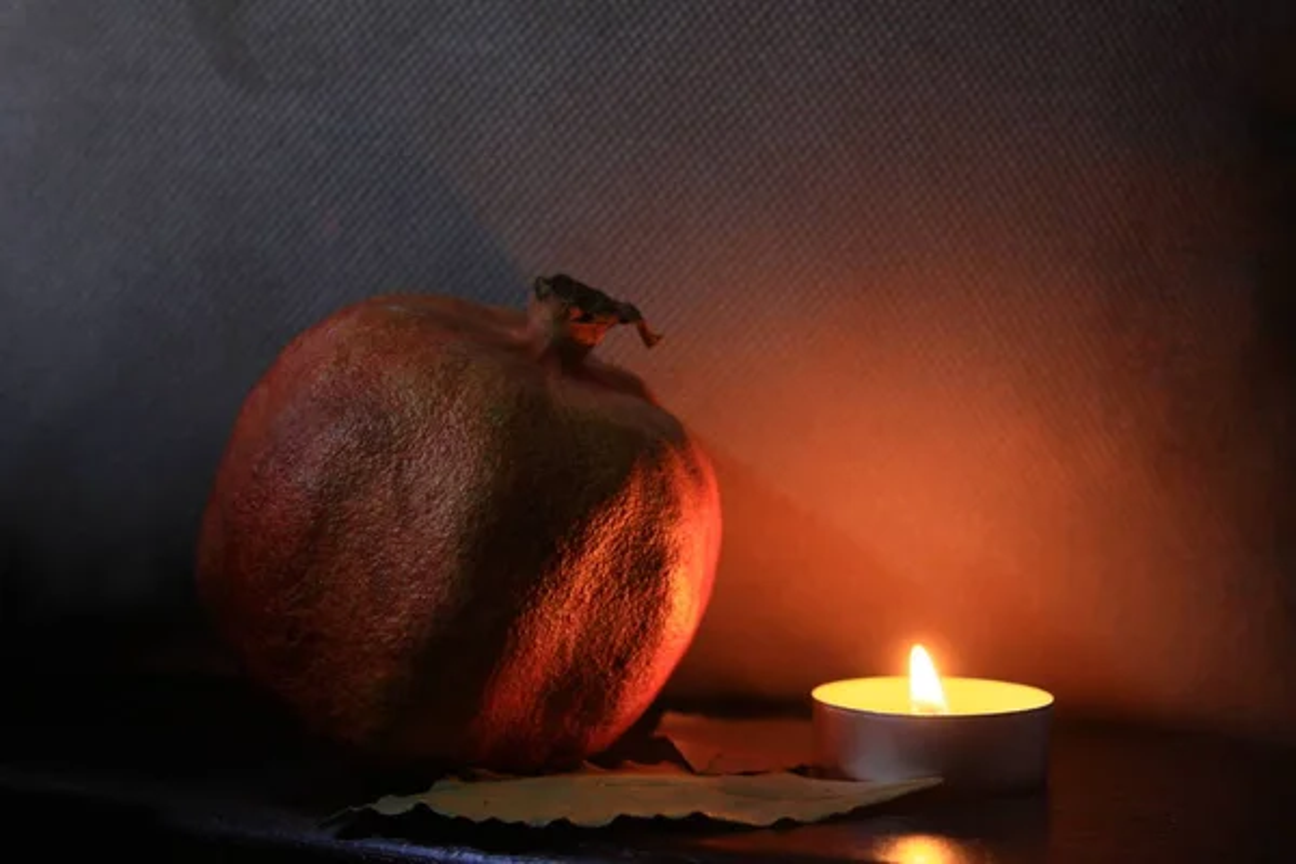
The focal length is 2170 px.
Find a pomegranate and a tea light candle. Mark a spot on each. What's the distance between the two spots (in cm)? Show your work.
Pomegranate: at (461, 530), depth ≈ 34.6 cm
Tea light candle: at (934, 729), depth ≈ 35.0 cm
Offset in the image plane ≈ 8.2 cm
Depth offset = 35.0 − 34.6 = 0.4 cm
Distance = √(offset in the image plane² + depth offset²) = √(8.2² + 0.4²) = 8.2 cm
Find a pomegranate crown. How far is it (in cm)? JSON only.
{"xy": [590, 305], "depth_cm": 36.4}
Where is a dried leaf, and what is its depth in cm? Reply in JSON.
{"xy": [646, 795], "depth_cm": 34.3}
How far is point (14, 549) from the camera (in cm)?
47.1
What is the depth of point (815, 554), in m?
0.43
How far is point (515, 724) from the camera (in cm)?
35.5
